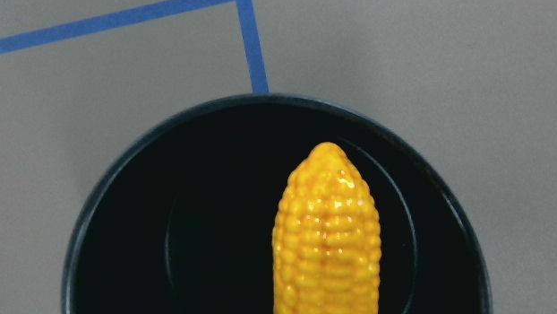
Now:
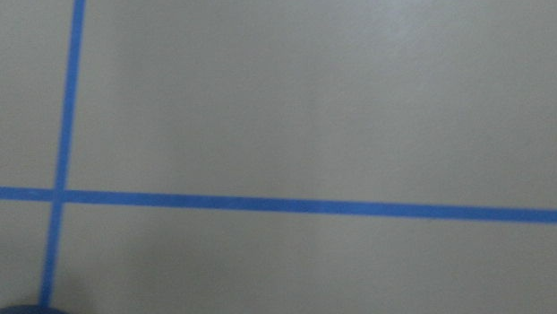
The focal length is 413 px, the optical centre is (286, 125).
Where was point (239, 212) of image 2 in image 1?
out of view
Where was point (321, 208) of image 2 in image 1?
out of view
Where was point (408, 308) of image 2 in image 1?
out of view
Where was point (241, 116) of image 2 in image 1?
out of view
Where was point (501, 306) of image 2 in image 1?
out of view
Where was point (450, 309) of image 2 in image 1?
out of view
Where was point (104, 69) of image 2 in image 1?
out of view
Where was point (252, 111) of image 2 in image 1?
out of view
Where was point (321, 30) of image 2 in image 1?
out of view
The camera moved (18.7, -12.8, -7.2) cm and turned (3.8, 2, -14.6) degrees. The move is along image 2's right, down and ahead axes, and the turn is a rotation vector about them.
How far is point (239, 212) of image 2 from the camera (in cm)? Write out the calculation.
Match in image 1: out of view, so can't triangulate
Estimated depth ~ 32.4 cm
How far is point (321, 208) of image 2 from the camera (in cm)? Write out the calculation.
Match in image 1: out of view, so can't triangulate
Estimated depth ~ 32.0 cm
